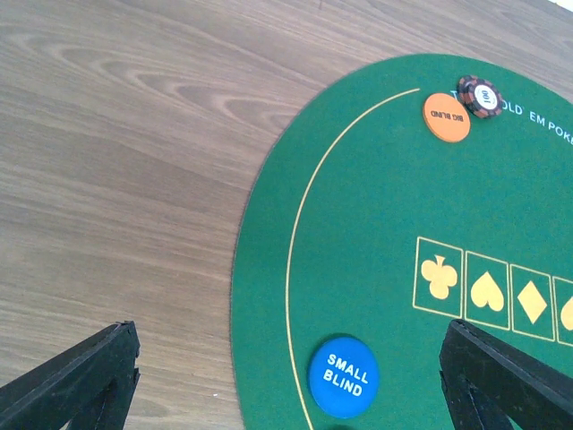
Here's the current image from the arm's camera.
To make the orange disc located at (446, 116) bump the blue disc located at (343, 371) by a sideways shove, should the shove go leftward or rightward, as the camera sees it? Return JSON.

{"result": "leftward"}

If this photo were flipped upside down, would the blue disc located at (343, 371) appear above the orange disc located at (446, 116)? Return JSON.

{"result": "yes"}

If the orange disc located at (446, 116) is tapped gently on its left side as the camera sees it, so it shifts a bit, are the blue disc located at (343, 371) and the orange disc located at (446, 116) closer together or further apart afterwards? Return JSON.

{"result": "further apart"}

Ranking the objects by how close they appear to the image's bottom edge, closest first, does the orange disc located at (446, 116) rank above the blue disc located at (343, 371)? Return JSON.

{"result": "no"}

